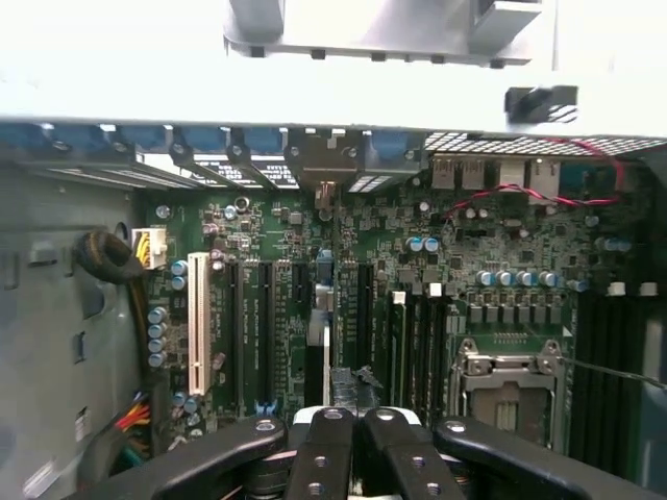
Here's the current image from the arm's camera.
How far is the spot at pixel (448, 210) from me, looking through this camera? 23.7 centimeters
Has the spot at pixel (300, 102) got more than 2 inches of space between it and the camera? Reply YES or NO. YES
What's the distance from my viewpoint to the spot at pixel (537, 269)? 26.2 centimeters
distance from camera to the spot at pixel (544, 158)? 22.6 centimeters
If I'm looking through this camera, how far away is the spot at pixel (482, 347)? 26.4 centimeters
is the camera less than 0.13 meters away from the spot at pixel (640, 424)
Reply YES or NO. NO
